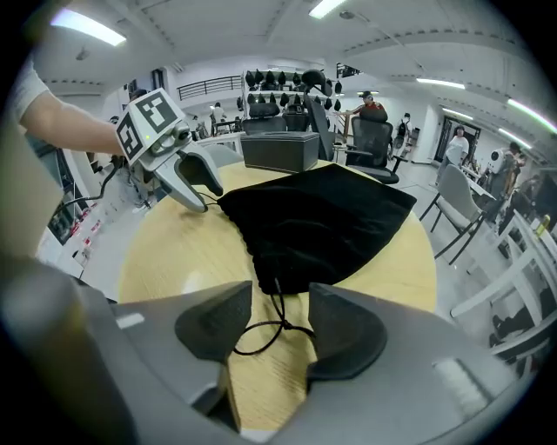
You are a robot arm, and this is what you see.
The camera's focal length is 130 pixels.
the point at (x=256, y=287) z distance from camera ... 4.8 inches.
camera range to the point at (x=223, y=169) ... 16.0 inches.
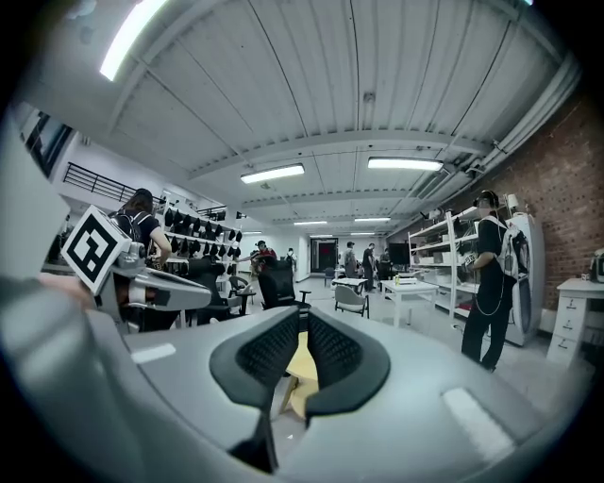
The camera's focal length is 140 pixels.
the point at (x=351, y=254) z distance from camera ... 162.0 inches.
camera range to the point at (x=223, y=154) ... 83.1 inches.
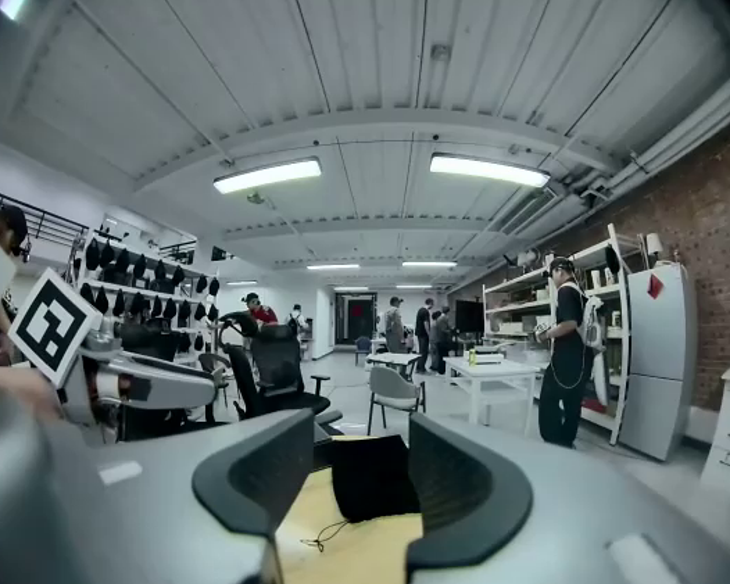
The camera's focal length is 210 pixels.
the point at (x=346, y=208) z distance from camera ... 122.0 inches.
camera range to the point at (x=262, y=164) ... 80.5 inches.
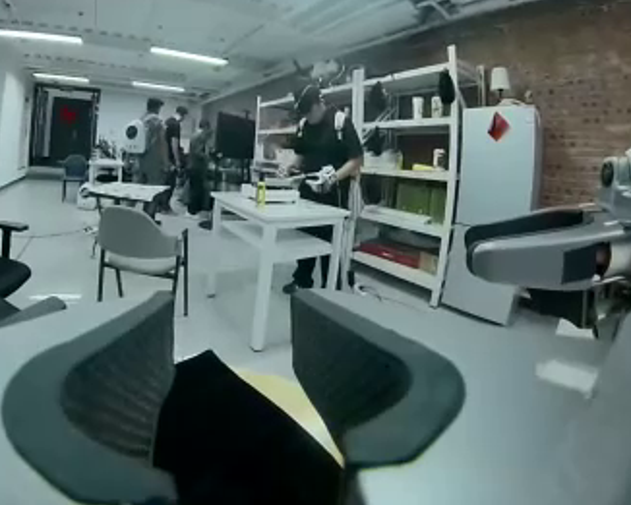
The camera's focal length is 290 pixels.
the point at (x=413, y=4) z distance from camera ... 81.6 inches.
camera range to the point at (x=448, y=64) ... 76.8 inches.
